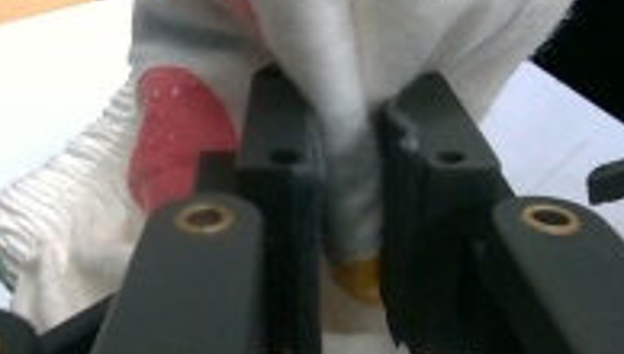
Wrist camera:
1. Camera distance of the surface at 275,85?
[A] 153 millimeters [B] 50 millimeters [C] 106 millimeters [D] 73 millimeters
C
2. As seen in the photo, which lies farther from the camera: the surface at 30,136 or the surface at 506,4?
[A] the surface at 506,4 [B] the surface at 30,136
B
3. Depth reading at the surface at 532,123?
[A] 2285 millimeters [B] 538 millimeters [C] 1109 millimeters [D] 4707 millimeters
B
